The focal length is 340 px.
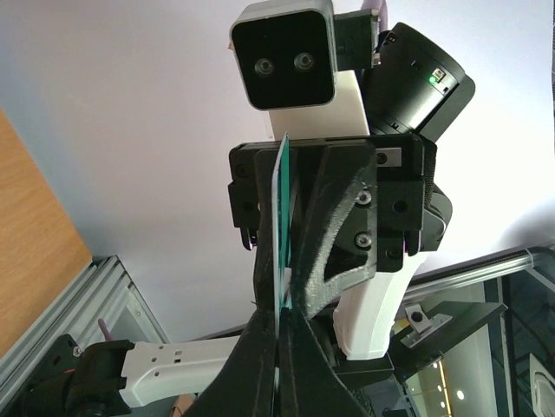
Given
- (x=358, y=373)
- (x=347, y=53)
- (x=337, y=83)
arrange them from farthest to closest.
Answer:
(x=358, y=373) > (x=337, y=83) > (x=347, y=53)

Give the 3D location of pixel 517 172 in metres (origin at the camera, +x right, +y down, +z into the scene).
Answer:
(0.480, -0.066, 0.665)

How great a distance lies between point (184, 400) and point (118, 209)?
460 mm

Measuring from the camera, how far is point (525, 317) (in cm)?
310.4

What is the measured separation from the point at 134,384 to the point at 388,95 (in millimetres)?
408

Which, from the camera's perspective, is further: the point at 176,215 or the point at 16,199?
the point at 176,215

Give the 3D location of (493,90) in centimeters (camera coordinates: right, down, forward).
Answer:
(39.1, -20.5, 60.0)

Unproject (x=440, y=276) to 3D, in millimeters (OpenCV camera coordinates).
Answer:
(368, 157, 750)

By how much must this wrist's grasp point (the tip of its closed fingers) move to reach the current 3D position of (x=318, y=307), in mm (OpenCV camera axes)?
(14, 0, 19)

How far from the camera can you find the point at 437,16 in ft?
1.794

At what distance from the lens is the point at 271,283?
0.101m

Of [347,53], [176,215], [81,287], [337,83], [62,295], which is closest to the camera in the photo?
[347,53]

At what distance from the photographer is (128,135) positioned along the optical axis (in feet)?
2.019

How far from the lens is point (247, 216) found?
19.4 cm

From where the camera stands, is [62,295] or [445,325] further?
[445,325]

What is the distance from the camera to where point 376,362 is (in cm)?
39.3

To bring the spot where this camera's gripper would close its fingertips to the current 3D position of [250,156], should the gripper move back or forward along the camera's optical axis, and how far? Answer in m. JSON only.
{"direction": "forward", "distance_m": 0.077}

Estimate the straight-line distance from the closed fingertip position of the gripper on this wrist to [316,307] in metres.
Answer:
0.022

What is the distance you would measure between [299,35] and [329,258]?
9.8cm

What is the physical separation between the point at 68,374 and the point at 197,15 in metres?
0.553

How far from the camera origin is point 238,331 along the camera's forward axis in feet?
2.675

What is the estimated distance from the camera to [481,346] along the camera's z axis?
3463 millimetres

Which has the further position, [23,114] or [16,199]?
[23,114]

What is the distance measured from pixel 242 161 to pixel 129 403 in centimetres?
37.9

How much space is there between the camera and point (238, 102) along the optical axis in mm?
598

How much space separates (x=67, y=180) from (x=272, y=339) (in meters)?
0.699

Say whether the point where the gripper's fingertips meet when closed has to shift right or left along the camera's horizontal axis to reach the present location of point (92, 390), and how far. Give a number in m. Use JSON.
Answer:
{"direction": "left", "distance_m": 0.214}
